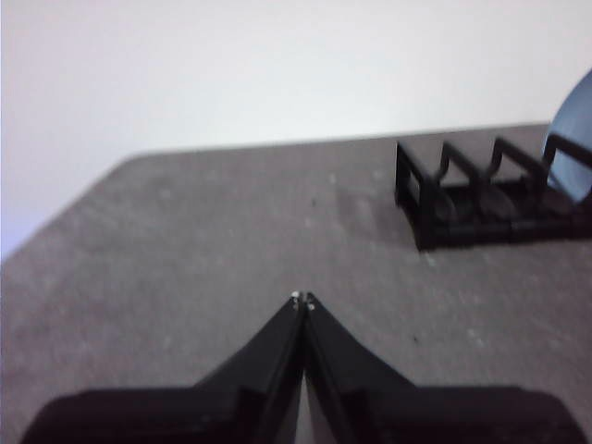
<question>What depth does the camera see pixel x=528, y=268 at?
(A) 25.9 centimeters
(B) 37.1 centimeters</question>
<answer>B</answer>
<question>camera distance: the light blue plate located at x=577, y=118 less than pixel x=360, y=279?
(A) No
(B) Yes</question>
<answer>A</answer>
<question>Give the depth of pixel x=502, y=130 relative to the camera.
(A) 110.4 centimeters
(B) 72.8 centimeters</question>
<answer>B</answer>
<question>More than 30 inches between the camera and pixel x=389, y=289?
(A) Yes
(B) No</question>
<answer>B</answer>
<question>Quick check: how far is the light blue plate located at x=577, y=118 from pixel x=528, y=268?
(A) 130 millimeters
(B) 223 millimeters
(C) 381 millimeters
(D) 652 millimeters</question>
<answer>B</answer>
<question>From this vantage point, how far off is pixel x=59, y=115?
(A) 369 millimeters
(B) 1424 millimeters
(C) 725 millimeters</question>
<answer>C</answer>
